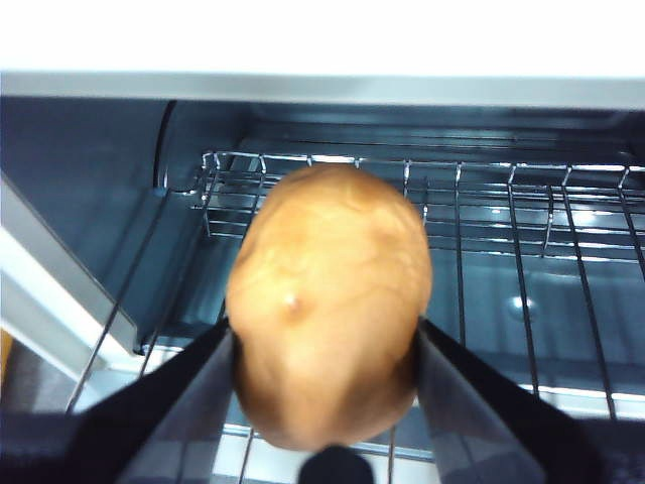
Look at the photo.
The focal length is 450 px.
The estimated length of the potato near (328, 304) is 76 mm.
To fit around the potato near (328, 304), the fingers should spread 50 mm.
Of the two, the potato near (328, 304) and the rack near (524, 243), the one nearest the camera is the potato.
